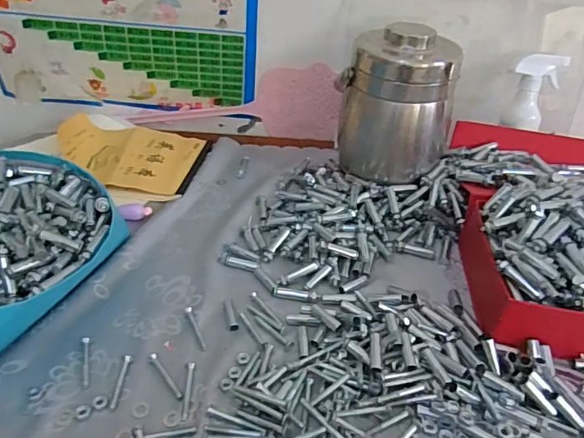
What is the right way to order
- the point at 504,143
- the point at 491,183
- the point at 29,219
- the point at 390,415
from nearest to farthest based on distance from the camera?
the point at 390,415
the point at 29,219
the point at 491,183
the point at 504,143

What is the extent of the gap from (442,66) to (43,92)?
677 mm

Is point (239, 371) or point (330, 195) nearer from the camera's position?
point (239, 371)

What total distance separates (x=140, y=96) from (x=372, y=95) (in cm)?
43.3

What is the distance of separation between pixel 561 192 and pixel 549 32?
349mm

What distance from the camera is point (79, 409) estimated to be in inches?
17.30

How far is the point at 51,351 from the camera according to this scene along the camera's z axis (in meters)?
0.487

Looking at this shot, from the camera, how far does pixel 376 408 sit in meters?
0.447

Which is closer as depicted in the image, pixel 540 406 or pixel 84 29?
pixel 540 406

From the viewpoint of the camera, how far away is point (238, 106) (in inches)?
34.67

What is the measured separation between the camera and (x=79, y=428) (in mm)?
427

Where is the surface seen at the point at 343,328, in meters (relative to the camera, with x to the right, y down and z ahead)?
(0.054, 0.116, 0.512)

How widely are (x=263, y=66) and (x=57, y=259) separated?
1.633ft

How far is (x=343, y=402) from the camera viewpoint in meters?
0.452

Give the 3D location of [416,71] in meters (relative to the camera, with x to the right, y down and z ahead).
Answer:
(0.166, -0.196, 0.646)

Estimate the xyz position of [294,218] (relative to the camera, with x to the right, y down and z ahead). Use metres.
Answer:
(0.004, -0.001, 0.667)

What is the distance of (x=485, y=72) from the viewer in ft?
2.679

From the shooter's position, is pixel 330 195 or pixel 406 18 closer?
pixel 330 195

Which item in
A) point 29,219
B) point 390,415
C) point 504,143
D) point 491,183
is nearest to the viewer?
point 390,415

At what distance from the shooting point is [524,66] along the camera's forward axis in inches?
29.59

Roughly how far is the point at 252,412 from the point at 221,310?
0.424 ft

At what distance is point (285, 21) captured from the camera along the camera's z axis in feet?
2.596

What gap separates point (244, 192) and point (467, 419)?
17.38 inches
